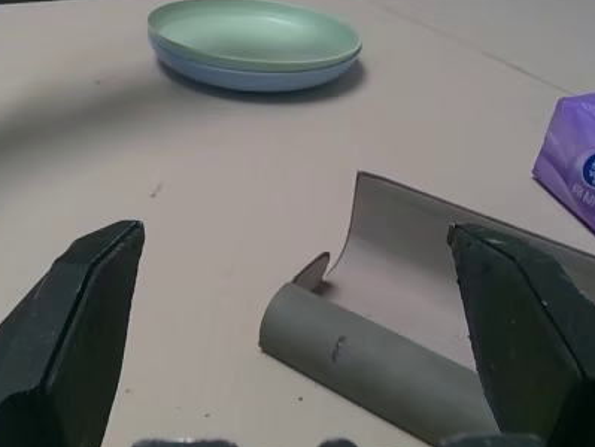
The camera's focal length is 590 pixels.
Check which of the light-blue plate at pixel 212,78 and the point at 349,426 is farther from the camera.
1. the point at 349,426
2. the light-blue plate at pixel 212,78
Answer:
2
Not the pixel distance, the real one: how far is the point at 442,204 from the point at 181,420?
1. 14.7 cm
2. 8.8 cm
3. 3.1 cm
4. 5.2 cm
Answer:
1
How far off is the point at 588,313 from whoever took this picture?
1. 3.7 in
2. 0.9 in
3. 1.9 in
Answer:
1
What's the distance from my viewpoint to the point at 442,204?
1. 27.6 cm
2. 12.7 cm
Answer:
1
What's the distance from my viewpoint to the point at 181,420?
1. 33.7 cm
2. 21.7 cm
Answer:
2
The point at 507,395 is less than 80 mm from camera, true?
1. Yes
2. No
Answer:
2
